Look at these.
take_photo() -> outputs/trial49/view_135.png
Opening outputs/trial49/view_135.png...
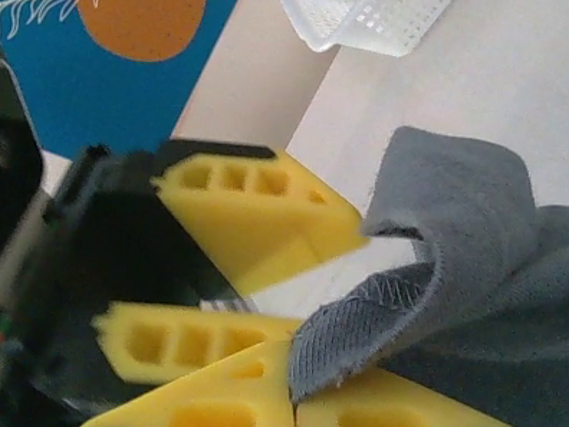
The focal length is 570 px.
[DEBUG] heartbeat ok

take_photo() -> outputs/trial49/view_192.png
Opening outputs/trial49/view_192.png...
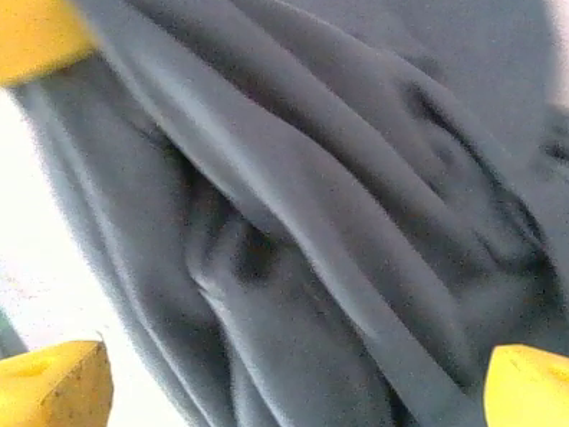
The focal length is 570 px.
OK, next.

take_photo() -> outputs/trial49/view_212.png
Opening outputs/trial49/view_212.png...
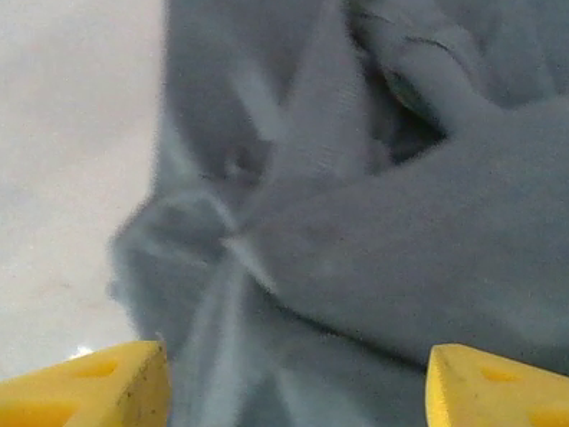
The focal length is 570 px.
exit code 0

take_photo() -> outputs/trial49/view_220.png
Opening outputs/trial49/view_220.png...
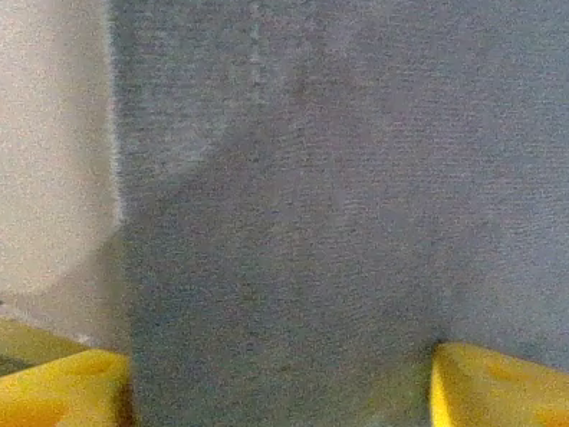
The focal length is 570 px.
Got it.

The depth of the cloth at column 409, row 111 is 8 centimeters.
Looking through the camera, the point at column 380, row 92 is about 7 centimeters away.
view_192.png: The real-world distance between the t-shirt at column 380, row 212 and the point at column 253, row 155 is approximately 5 centimeters.
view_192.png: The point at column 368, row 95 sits 20 centimeters from the camera.
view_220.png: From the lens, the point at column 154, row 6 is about 6 centimeters away.
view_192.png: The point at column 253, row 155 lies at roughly 15 centimeters from the camera.
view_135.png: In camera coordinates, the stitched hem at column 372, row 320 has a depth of 8 centimeters.
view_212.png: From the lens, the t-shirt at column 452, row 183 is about 16 centimeters away.
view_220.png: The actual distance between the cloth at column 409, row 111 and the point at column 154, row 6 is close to 4 centimeters.
